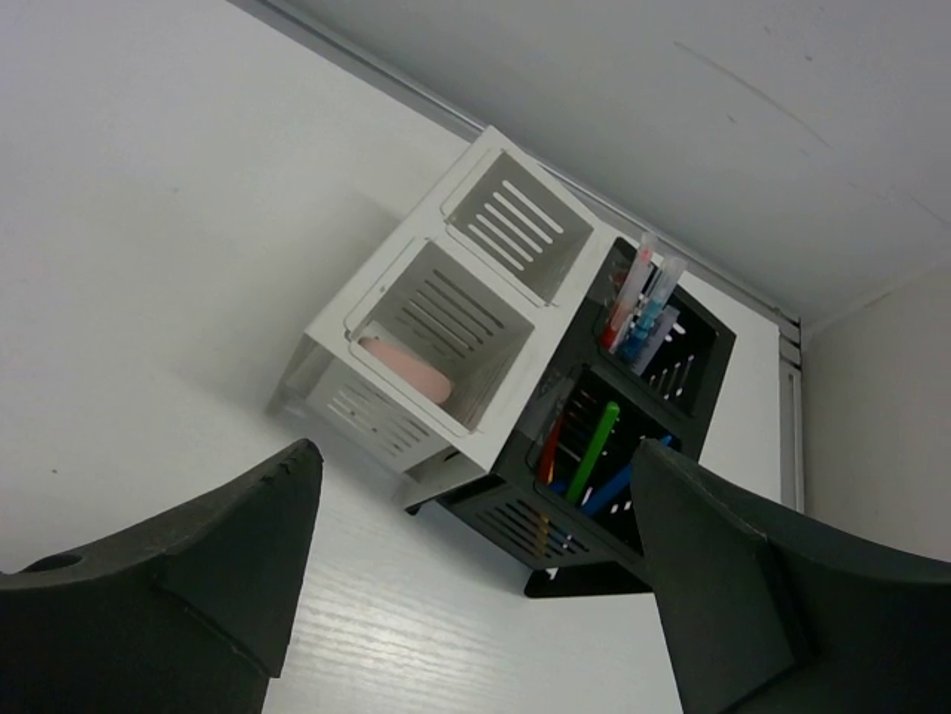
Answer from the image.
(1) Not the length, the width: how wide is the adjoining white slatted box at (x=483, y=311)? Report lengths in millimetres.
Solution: That'd be about 104 mm.
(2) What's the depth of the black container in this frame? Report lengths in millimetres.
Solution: It's 316 mm away.
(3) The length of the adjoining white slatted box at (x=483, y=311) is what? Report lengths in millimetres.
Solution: close to 202 mm
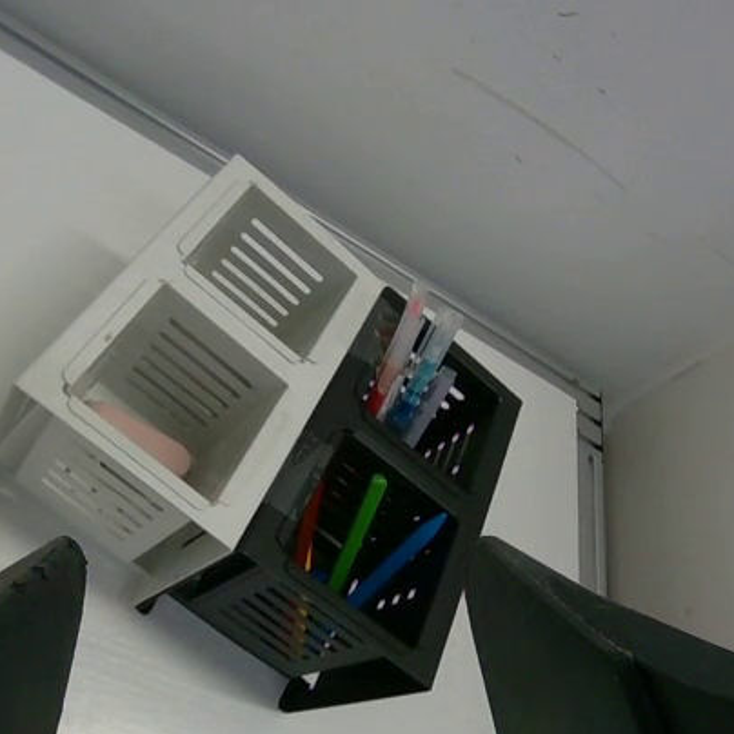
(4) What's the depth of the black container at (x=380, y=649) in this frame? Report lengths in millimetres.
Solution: It's 309 mm away.
